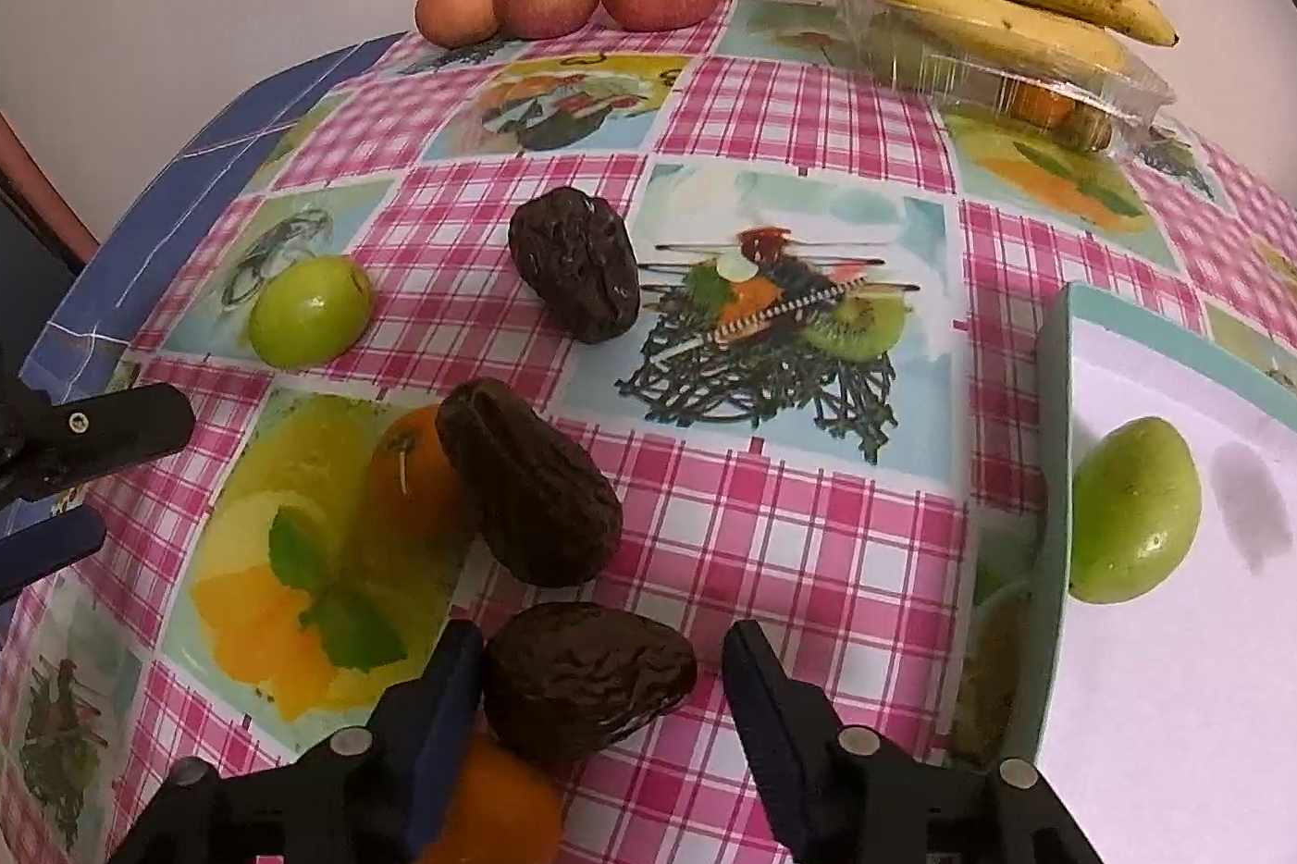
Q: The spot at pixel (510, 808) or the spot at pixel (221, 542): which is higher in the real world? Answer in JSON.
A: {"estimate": "spot at pixel (510, 808)"}
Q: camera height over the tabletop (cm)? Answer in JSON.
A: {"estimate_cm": 13.4}
